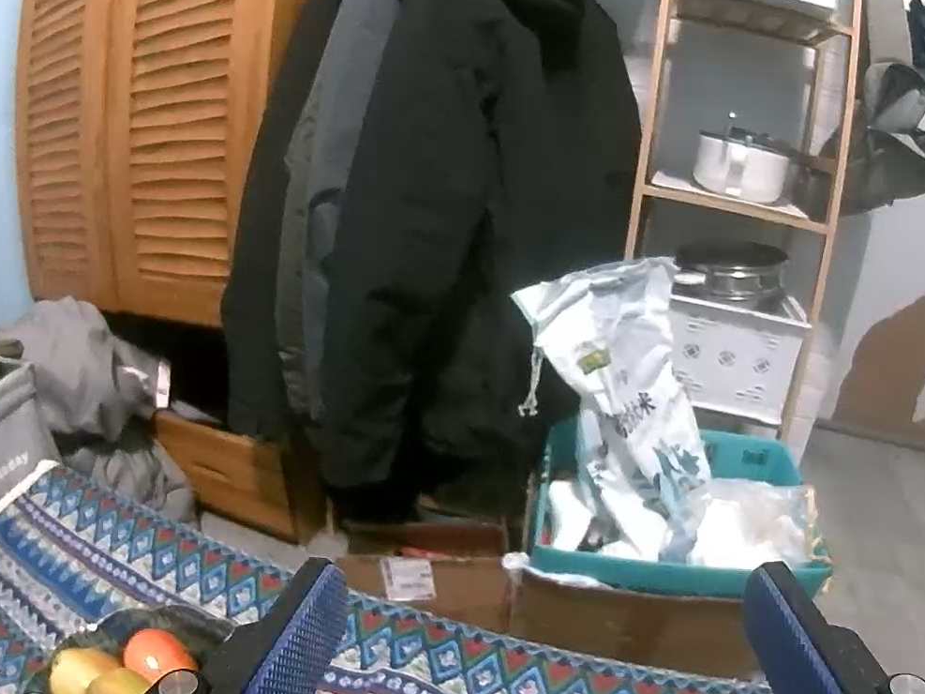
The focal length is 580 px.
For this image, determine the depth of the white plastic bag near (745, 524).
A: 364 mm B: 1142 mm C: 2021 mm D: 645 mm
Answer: D
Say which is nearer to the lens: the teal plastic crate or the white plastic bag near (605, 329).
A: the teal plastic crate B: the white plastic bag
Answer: B
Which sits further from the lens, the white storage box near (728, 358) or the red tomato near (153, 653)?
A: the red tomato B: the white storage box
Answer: B
